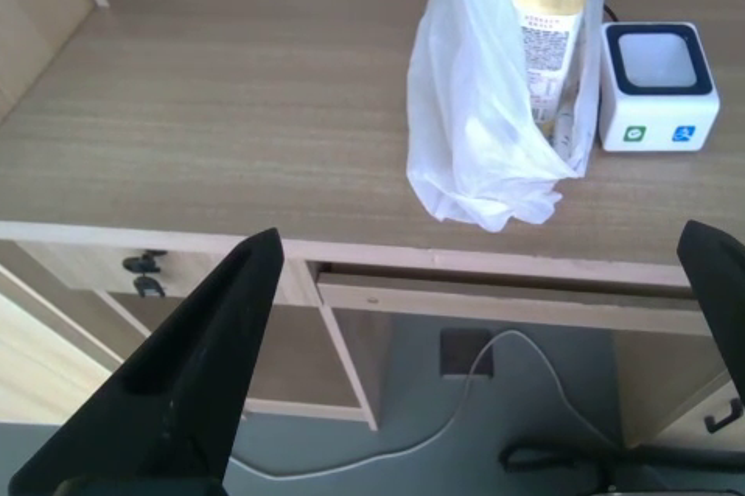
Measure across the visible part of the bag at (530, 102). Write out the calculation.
Physical size ≈ 16.0 cm
Edges: (408, 95), (596, 106)
Size in pixels = sqrt((596 - 408)^2 + (106 - 95)^2) = 188 px
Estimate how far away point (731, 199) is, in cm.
44.5
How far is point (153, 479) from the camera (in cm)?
6.8
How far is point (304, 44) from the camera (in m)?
0.56
